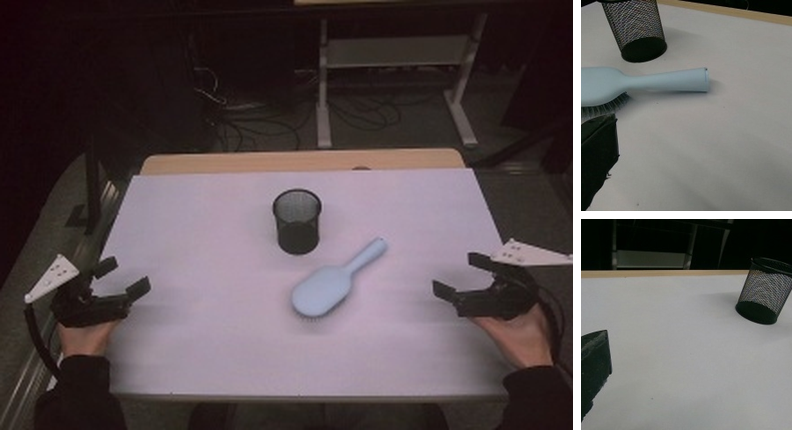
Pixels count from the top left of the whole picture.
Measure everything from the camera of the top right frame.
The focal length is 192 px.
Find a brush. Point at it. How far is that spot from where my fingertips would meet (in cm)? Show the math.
Where the fingertips would meet: pixel (706, 116), depth ≈ 11.2 cm
Brush: pixel (592, 86), depth ≈ 22.2 cm
Forward = object depth - fingertip depth = 22.2 - 11.2 = 11.0 cm
Right of the fingertips ≈ -12.4 cm
Down from the fingertips ≈ -2.8 cm
Straight-line distance = sqrt(forward^2 + right^2 + down^2) = sqrt(11.0^2 + (-12.4)^2 + (-2.8)^2) = 16.8 cm
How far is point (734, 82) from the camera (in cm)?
25.9
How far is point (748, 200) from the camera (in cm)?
15.2
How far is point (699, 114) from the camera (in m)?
0.23
